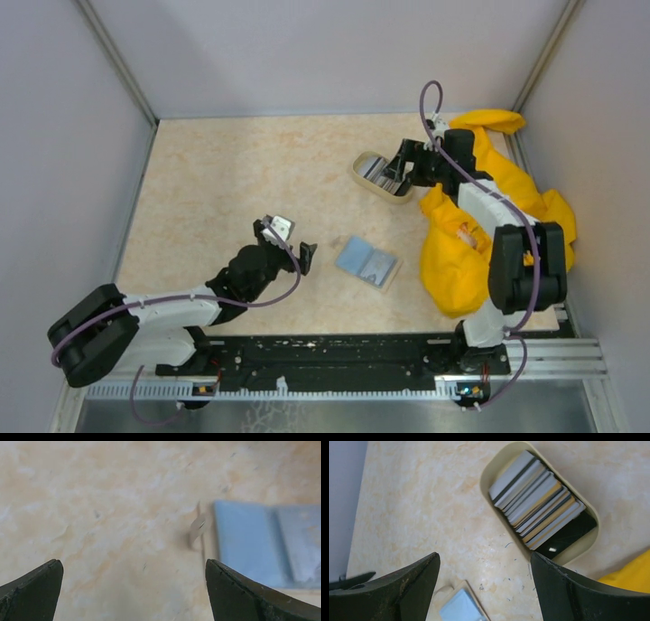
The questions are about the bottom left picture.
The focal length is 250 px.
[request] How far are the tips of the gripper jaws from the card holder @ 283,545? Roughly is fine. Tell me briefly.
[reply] The card holder @ 283,545 is 19 centimetres away.
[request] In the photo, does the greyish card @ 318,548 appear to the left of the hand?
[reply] No
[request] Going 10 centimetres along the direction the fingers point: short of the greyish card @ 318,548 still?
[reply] No
